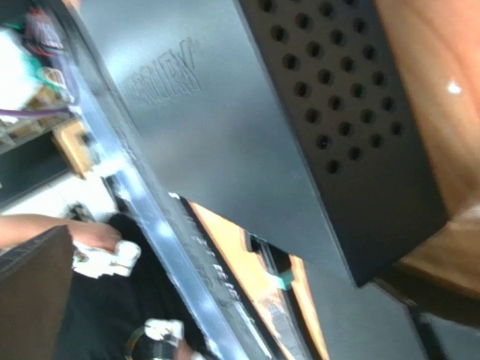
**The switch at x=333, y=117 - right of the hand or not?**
yes

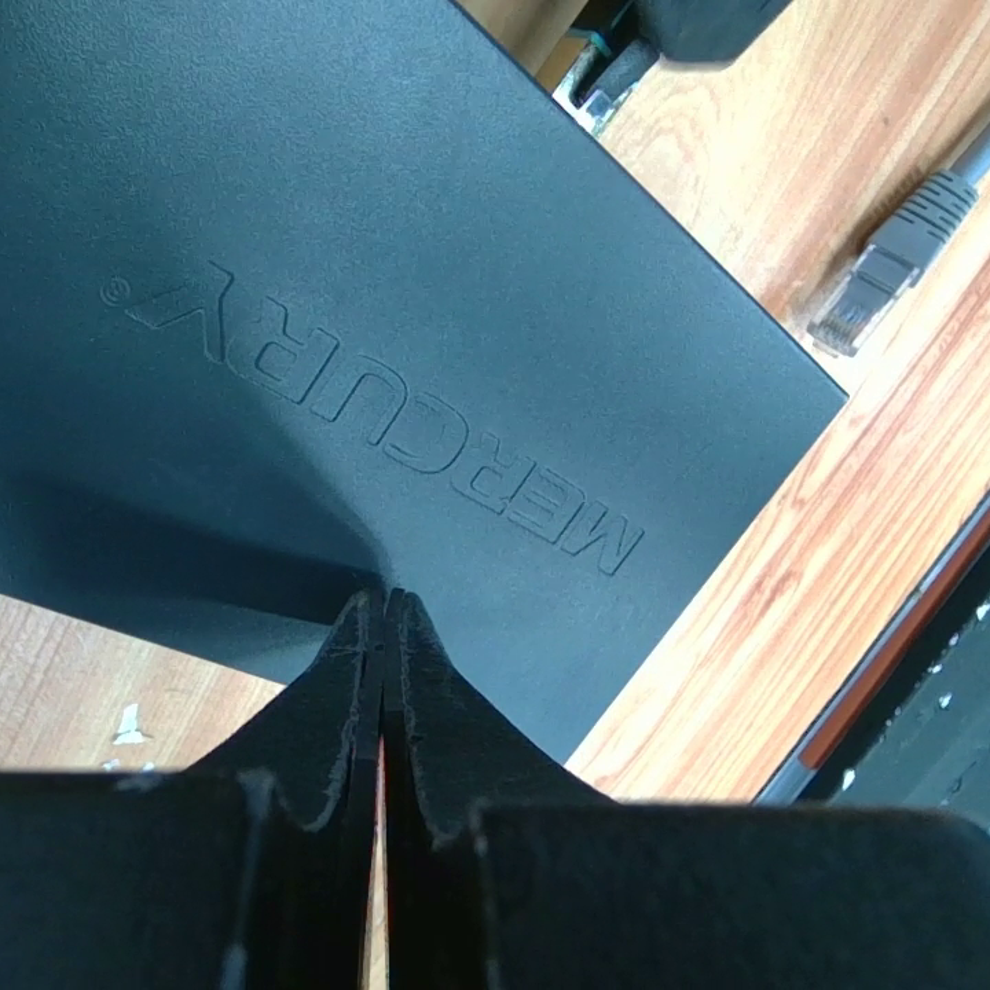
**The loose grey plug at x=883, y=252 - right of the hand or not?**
yes

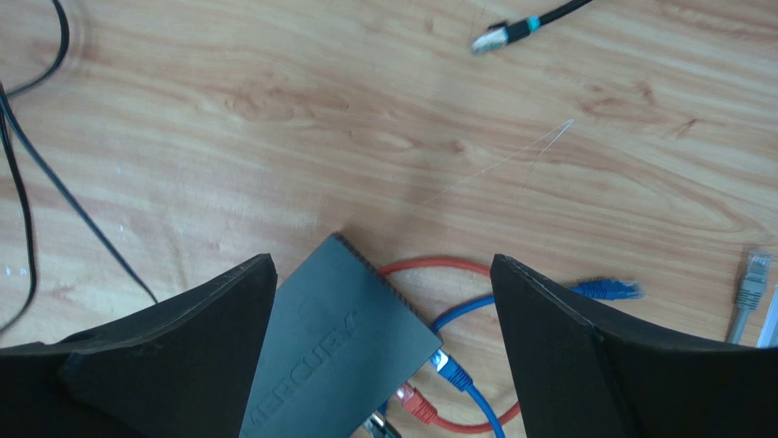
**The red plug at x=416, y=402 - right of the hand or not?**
yes

